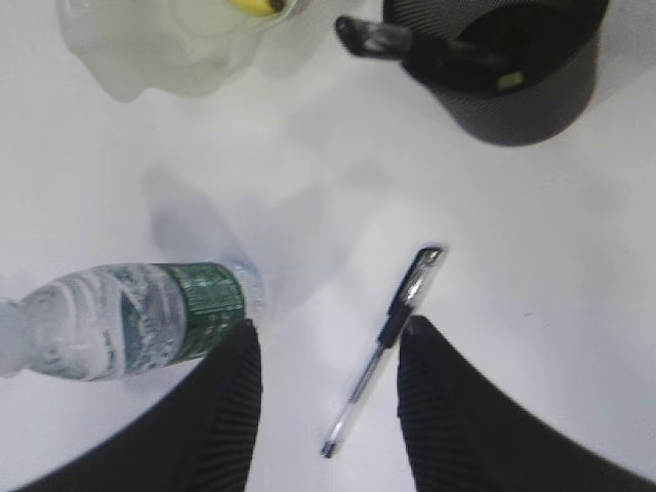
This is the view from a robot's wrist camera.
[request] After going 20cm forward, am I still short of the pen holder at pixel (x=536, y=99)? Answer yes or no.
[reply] No.
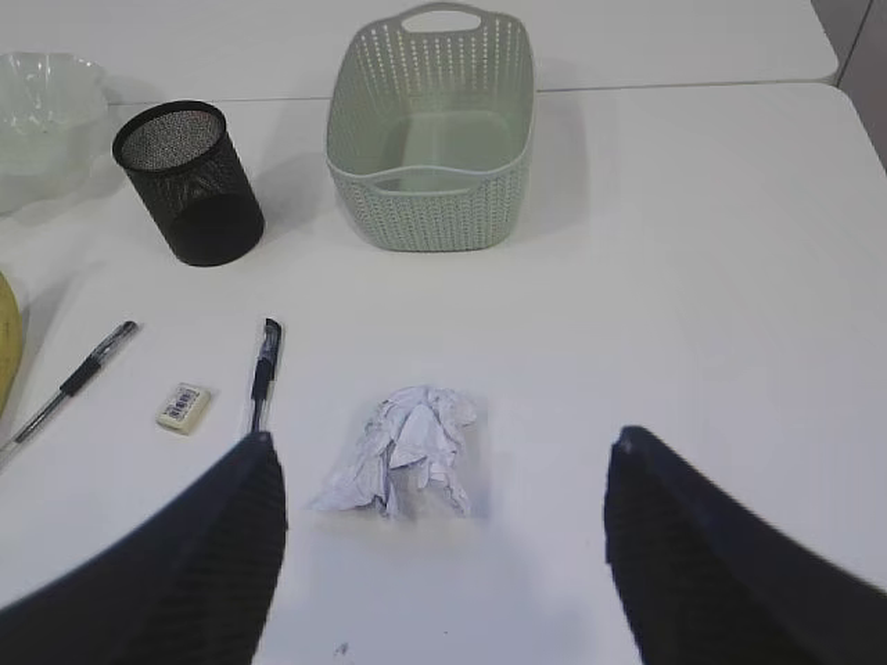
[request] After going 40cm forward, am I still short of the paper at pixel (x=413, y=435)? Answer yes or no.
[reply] No.
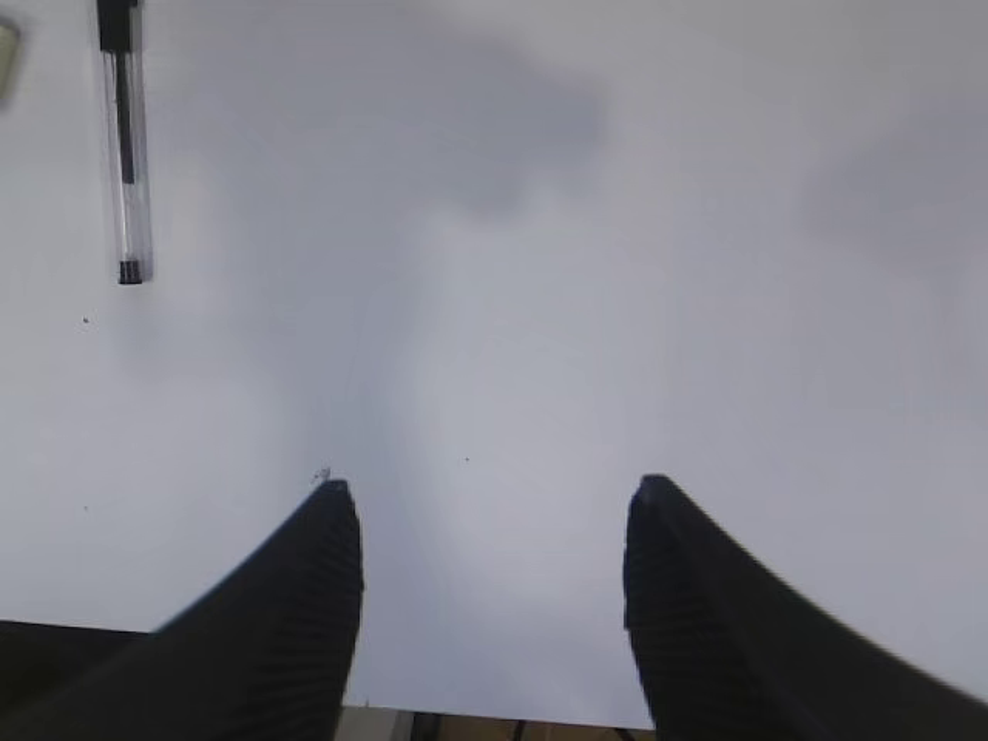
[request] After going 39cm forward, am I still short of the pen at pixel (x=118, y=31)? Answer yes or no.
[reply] No.
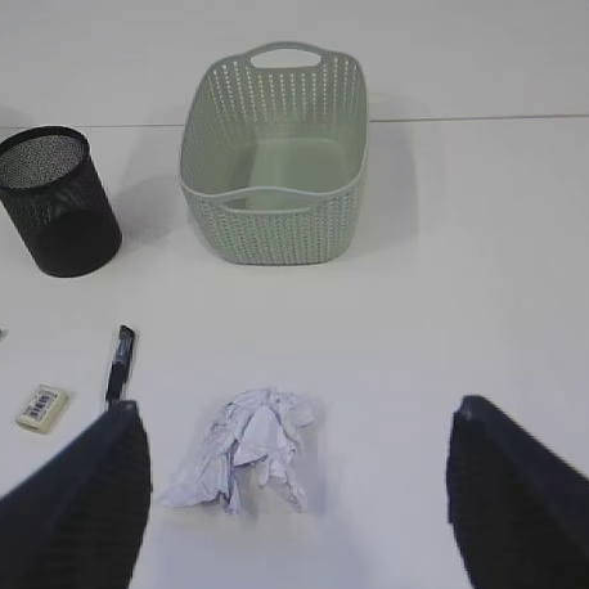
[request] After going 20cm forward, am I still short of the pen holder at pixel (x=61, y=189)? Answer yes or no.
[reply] Yes.
